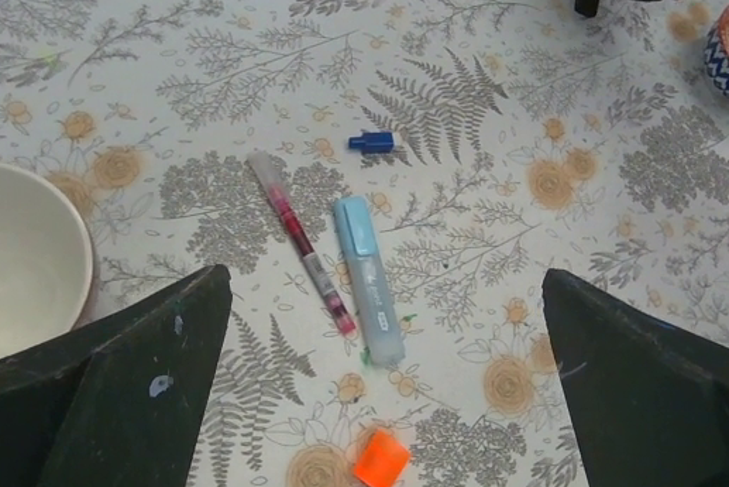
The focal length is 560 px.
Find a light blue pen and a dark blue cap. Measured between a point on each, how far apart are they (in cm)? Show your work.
Light blue pen: pixel (381, 329), depth ~ 36.7 cm
Dark blue cap: pixel (371, 141), depth ~ 41.7 cm
Offset in the image plane ~ 13.1 cm
Depth offset = 41.7 - 36.7 = 5.0 cm
Distance = sqrt(offset in the image plane**2 + depth offset**2) = sqrt(13.1**2 + 5.0**2) = 14.0 cm
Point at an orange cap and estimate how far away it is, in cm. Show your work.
Position in the image: (381, 463)
Edges: (367, 484), (395, 440)
Apparent size = sqrt((395 - 367)**2 + (484 - 440)**2) = 52 px
Real size ~ 3.1 cm
Depth = focal length * real size / apparent size = 560 * 3.1 / 52 = 33.4 cm
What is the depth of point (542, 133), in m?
0.484
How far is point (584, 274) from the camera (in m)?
0.448
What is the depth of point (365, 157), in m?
0.423
